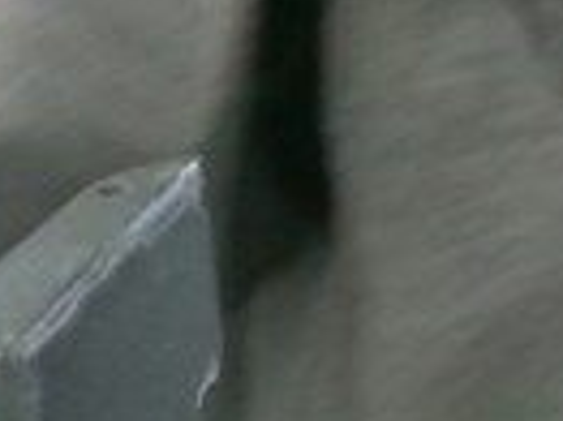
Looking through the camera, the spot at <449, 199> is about 0.149 m away.
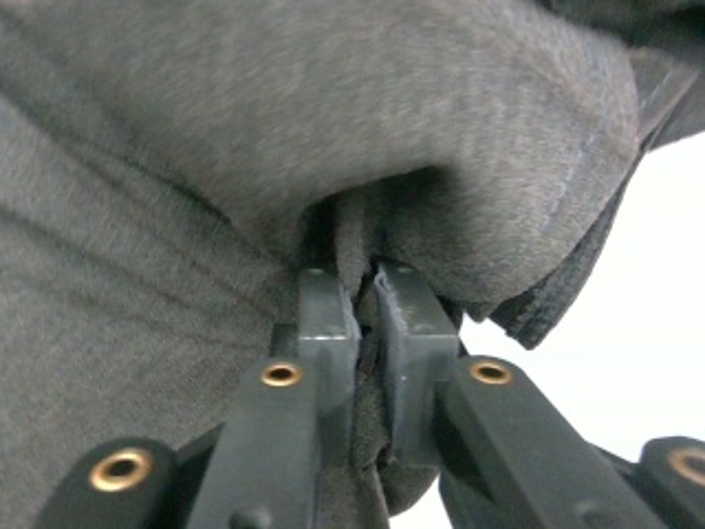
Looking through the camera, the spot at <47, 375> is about 0.115 m away.
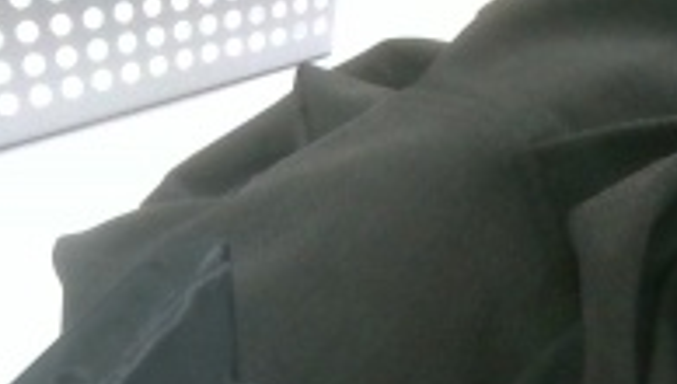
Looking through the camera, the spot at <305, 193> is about 0.173 m away.
